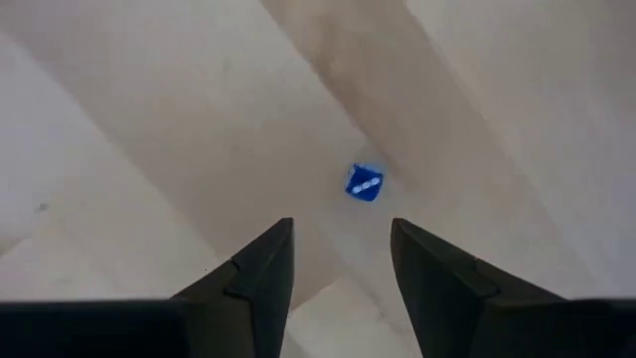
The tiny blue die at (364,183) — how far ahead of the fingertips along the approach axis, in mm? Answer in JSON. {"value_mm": 42}
